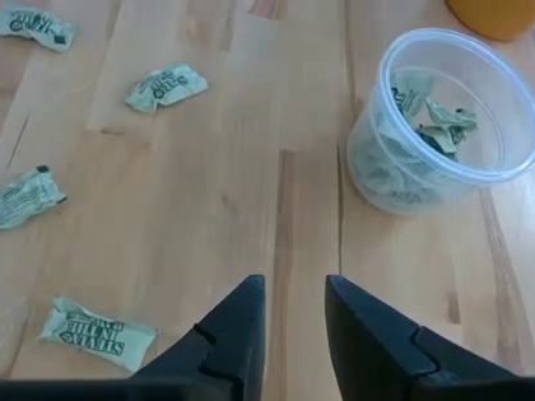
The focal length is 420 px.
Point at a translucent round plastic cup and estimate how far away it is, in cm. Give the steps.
Location: (410, 178)
Edges: (405, 33), (465, 194)
Apparent size = √((465 - 405)² + (194 - 33)²) = 172 px
Physical size ≈ 10.1 cm
Distance from the camera = focal length × physical size / apparent size = 420 × 10.1 / 172 = 24.7 cm
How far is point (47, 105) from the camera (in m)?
0.266
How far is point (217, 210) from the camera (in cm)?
26.5
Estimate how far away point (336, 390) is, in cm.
23.9
